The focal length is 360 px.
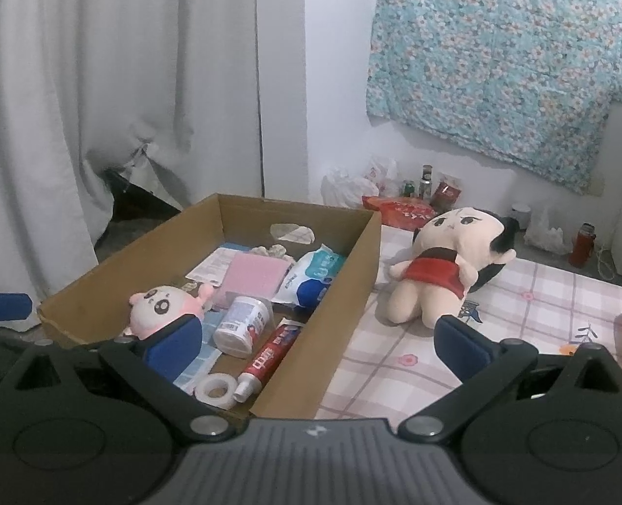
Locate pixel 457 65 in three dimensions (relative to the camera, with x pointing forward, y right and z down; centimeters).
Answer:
(147.7, 69.7, -87.9)

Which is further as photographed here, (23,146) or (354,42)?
(354,42)

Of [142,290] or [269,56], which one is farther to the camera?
[269,56]

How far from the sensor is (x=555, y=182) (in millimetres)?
1446

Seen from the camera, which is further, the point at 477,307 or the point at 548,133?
the point at 548,133

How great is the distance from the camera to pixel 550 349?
386 millimetres

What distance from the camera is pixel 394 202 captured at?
1564 mm

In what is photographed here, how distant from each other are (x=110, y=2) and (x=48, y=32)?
0.869 feet

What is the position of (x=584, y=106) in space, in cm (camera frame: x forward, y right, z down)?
(119.9, 121.8, -63.1)

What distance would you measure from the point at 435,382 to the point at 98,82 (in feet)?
4.660

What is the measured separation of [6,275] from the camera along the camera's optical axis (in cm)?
87.2

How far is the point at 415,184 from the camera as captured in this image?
6.006 feet

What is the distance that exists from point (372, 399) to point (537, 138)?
1.580 metres

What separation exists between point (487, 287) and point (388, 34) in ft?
5.234

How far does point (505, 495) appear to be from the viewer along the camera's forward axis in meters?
0.037

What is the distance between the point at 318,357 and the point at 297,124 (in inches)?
53.78

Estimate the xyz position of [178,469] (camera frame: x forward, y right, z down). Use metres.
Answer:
(0.045, -0.019, 0.032)

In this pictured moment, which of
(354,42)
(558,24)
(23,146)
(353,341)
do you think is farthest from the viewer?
(354,42)

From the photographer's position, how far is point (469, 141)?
5.270 feet

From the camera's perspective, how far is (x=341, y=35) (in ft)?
4.857

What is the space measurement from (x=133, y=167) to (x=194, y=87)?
45.1cm

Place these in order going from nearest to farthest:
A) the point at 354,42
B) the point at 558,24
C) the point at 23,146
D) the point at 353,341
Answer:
the point at 353,341, the point at 23,146, the point at 558,24, the point at 354,42

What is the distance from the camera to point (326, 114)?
1.591 m
